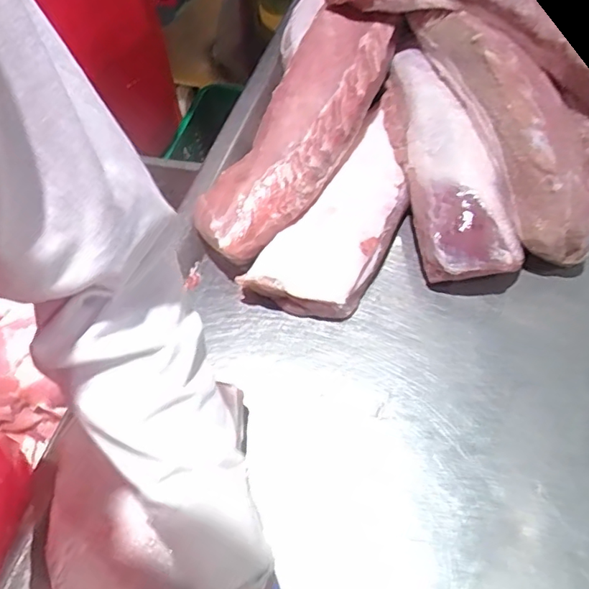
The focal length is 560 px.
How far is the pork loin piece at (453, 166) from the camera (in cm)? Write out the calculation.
Edges: (413, 48), (474, 279)
Real size ≈ 27.5 cm
Size in the image = sqrt((474 - 413)^2 + (279 - 48)^2) = 239 px
Distance from the camera = focal length * real size / size in the image = 560 * 27.5 / 239 = 64.4 cm
